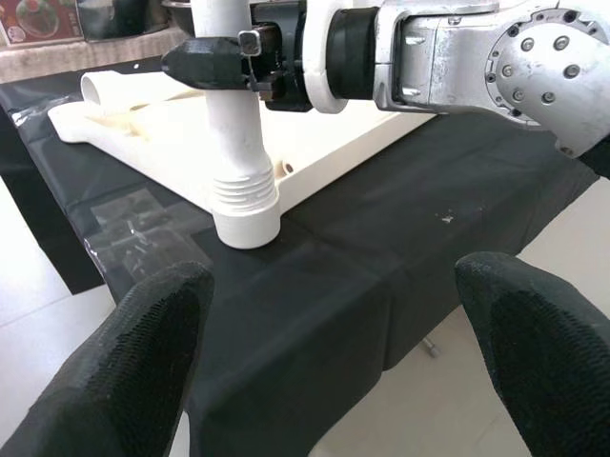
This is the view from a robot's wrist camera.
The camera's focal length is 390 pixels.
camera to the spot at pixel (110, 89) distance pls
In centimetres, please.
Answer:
40.6 cm
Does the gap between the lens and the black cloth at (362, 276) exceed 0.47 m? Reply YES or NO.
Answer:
NO
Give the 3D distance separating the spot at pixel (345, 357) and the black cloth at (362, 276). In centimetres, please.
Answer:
5.6 cm
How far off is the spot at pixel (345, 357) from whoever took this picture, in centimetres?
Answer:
26.0 cm
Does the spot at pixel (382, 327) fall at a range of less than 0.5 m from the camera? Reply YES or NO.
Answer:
YES
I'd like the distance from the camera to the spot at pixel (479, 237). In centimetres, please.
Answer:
34.2 cm
